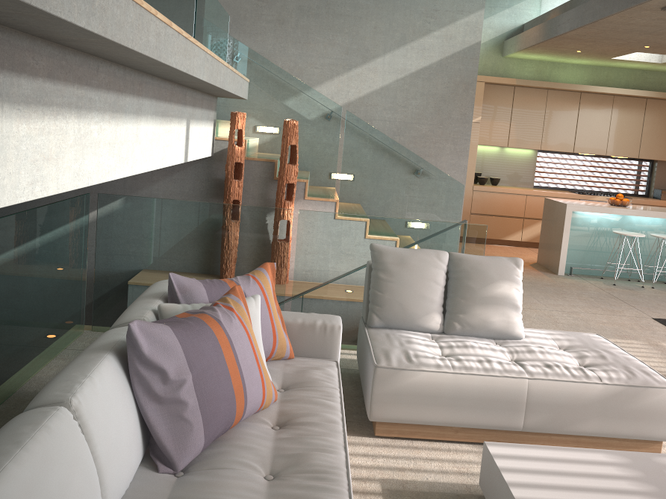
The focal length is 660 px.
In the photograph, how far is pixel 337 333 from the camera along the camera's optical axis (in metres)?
3.37

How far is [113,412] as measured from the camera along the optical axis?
80.3 inches

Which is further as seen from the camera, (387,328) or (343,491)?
(387,328)

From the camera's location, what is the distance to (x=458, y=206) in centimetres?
674

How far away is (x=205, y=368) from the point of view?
7.59 ft

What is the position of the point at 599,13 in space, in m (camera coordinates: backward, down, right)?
(-6.76, -2.48, 2.80)

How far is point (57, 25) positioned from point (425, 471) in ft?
8.01

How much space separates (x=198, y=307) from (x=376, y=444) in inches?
48.8

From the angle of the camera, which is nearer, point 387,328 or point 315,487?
point 315,487

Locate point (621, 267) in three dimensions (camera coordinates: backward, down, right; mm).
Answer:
(-8444, 227, 3692)

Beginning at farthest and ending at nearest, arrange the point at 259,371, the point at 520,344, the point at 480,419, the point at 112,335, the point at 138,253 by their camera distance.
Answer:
the point at 138,253, the point at 520,344, the point at 480,419, the point at 259,371, the point at 112,335

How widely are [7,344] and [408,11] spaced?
19.4 ft

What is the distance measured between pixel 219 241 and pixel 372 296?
4.12 feet

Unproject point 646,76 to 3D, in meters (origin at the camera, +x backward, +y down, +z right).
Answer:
(-10.46, -2.80, 5.06)

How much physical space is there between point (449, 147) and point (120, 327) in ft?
19.8

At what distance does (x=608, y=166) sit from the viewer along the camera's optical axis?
1087 centimetres

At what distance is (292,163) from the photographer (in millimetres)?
6437

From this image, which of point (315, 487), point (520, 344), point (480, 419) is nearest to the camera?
point (315, 487)

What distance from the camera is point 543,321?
6017mm

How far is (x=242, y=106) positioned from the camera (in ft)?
21.3

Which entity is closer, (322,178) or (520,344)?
(520,344)

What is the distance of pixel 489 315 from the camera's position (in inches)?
155

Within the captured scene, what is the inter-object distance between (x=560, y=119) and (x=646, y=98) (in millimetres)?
1406
